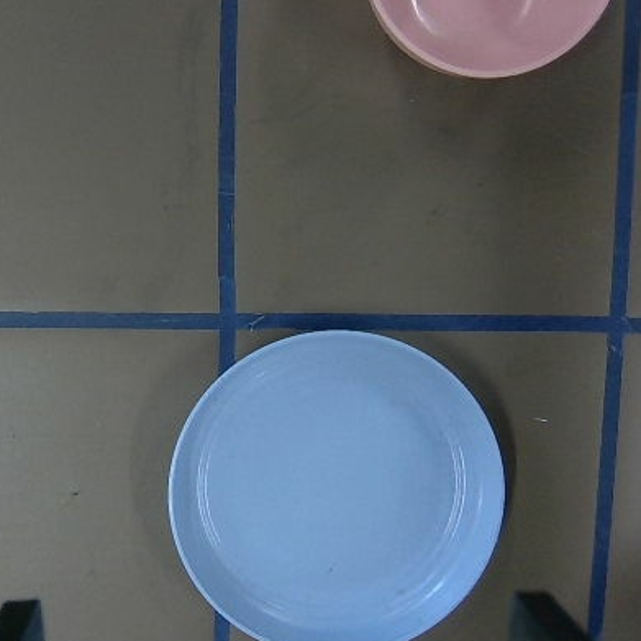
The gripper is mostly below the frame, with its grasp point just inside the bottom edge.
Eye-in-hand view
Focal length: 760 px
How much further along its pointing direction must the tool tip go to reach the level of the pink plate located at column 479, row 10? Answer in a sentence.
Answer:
In the pointing direction, the distance still to close between the jaws and the pink plate located at column 479, row 10 is 31.1 cm.
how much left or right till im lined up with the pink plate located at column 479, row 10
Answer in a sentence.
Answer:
The lateral offset of the pink plate located at column 479, row 10 from the gripper fingertips is 14.2 cm right.
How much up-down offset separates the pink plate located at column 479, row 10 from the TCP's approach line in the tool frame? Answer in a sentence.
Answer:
In the gripper's frame, the pink plate located at column 479, row 10 sits relative to its pointing line, up or down, at 21.6 cm up.
